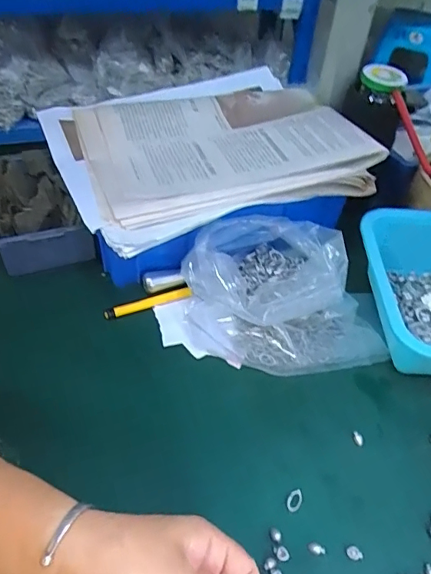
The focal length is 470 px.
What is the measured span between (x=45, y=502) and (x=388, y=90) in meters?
0.483

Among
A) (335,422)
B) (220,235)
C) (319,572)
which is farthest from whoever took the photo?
(220,235)

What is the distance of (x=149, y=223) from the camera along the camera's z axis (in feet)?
1.378

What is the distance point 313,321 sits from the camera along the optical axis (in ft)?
1.502

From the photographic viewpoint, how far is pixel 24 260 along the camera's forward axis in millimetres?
487

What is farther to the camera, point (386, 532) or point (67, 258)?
point (67, 258)

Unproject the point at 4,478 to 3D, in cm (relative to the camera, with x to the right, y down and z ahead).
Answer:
(-12.6, 11.4, 28.3)

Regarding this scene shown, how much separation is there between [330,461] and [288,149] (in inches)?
11.54

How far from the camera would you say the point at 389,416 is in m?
0.414

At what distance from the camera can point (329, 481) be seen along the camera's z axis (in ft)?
1.213

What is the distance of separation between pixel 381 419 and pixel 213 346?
16.6 cm

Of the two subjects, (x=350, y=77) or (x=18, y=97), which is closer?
(x=350, y=77)

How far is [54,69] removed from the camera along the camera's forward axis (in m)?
2.482

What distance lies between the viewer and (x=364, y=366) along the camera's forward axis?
0.447 metres

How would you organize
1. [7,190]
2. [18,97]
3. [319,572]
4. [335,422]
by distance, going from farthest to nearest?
[18,97]
[7,190]
[335,422]
[319,572]

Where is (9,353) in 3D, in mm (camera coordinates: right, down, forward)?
(-218, 71, 508)

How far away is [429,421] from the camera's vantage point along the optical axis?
0.409 metres

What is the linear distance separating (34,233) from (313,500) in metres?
0.352

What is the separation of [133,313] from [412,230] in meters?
0.308

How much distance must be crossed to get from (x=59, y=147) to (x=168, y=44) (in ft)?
5.046

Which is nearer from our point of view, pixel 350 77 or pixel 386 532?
pixel 386 532

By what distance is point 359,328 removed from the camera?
0.462m

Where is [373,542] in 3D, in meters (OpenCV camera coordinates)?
(0.117, 0.189, 0.339)
